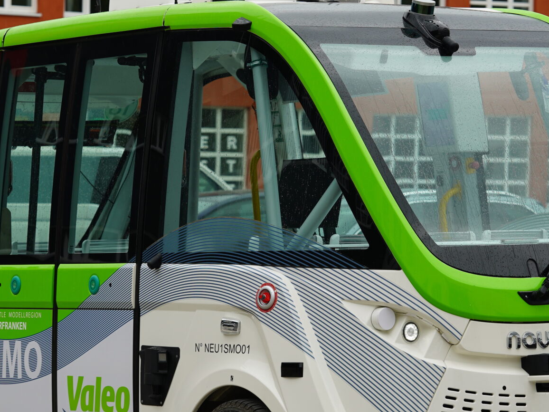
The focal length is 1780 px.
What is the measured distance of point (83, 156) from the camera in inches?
327

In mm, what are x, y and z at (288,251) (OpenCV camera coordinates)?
(58, 186, 7334)

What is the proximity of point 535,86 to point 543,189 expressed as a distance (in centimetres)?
51

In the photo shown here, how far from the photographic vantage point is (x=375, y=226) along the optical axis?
7.13 meters

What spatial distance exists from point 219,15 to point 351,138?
944 millimetres

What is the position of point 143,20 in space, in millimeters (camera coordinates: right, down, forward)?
(-595, -839, 8076)

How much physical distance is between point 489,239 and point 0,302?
8.68 feet

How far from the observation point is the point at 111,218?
26.5ft

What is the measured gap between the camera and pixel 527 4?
43919 mm

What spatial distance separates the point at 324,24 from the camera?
297 inches

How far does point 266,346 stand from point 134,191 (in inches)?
44.9

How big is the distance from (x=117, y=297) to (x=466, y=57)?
1.87 m

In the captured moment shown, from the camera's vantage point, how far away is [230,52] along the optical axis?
770cm

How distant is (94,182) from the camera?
27.0 feet

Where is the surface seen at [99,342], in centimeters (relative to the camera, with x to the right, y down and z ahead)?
(-79, 62, 806)

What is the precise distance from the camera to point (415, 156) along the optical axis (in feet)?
24.0

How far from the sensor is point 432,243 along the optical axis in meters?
7.12

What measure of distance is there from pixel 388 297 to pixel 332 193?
1.68 feet
